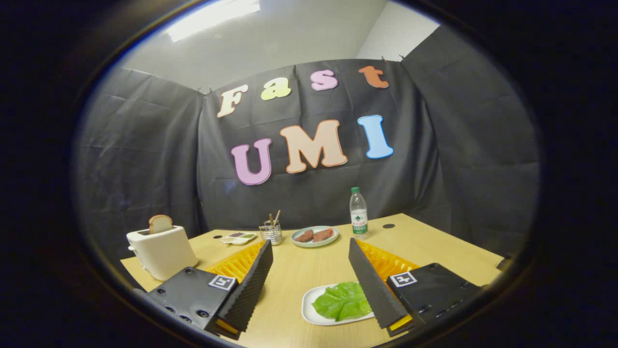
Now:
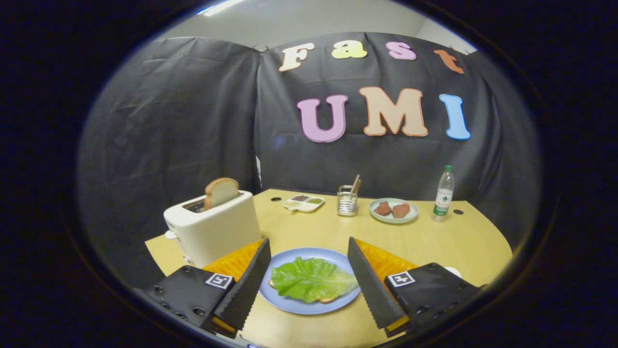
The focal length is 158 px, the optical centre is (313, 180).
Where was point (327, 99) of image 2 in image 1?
[255, 144]
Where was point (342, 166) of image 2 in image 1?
[272, 205]
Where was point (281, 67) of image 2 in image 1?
[219, 113]
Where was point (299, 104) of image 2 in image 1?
[233, 151]
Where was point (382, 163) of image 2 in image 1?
[307, 196]
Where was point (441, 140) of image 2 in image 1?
[362, 163]
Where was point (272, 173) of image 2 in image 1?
[215, 216]
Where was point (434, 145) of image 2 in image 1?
[356, 169]
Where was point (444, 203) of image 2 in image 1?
[359, 222]
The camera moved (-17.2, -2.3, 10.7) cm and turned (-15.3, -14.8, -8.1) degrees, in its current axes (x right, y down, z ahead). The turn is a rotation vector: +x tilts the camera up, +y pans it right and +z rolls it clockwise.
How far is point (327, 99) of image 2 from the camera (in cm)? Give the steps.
Same point in image 1: (255, 144)
Lens distortion: too large to triangulate
Depth by eye: about 84.5 cm
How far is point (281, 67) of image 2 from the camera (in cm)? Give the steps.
Same point in image 1: (219, 113)
Lens distortion: too large to triangulate
Depth by eye: about 89.9 cm
